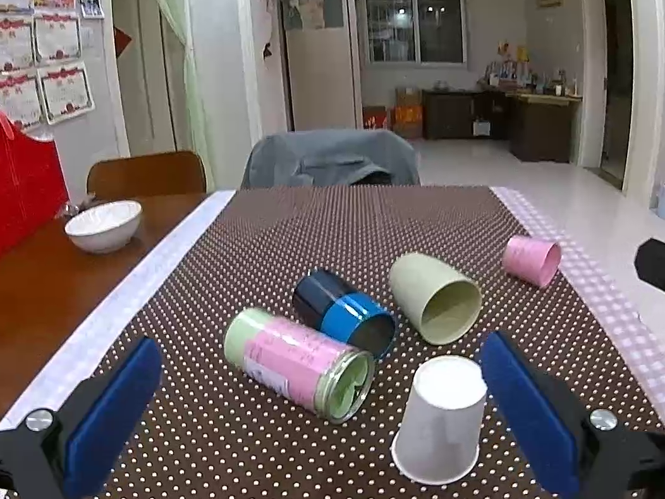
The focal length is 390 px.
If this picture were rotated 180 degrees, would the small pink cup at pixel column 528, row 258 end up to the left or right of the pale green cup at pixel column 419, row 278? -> left
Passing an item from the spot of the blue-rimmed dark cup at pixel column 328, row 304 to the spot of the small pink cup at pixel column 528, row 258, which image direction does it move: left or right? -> right
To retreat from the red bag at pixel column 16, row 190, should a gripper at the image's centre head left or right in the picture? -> right
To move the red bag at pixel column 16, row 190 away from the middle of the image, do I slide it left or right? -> left
